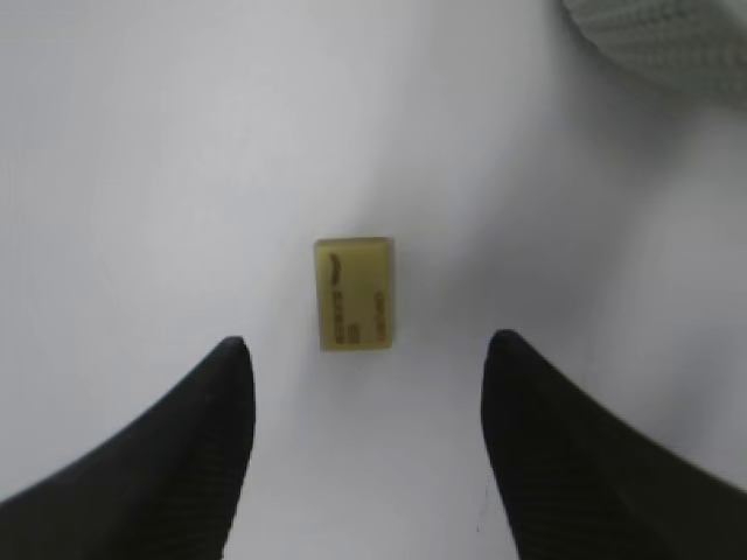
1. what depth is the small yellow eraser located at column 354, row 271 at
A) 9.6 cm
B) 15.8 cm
B) 15.8 cm
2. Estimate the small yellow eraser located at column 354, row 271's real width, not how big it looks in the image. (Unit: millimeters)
20 mm
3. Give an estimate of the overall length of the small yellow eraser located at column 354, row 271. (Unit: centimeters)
3.2 cm
